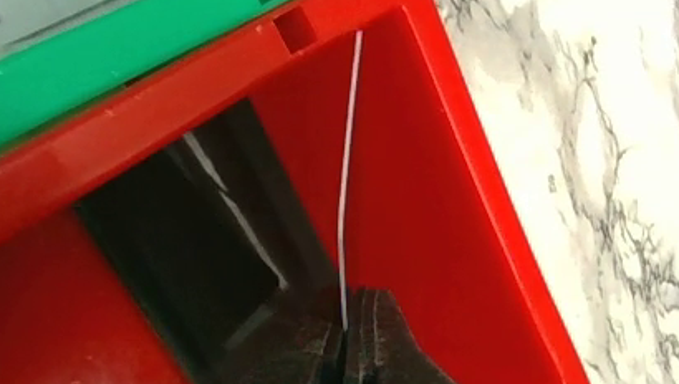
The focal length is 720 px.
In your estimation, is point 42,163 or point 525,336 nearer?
point 42,163

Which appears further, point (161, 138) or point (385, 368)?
point (161, 138)

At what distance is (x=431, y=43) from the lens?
14.8 centimetres

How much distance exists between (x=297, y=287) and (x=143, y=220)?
0.049m

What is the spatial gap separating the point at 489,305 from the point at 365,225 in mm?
40

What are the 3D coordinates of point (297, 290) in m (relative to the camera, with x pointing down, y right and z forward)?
(0.029, -0.012, 0.211)

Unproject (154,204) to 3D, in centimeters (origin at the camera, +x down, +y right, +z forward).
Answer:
(0.3, -4.7, 18.8)

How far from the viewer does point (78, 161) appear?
0.358 feet

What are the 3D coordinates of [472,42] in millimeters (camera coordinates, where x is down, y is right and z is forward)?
(-56, 51, 269)

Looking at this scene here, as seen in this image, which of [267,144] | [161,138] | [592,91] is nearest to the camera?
[161,138]

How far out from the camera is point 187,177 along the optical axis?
19.3 centimetres

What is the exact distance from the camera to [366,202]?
18.8cm

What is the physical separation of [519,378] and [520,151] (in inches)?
4.94

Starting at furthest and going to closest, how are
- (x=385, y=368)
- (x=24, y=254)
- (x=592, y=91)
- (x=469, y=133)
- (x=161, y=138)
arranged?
(x=592, y=91) → (x=24, y=254) → (x=469, y=133) → (x=161, y=138) → (x=385, y=368)

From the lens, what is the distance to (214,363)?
7.79 inches

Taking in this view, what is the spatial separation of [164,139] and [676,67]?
0.312 m

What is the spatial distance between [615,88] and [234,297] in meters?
0.211

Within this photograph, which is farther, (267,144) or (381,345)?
(267,144)

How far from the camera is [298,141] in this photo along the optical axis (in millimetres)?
195

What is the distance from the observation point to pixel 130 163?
11.4 cm

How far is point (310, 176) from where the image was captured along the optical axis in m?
0.201

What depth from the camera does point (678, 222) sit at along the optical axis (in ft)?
1.143

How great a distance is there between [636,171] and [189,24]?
26.5 centimetres
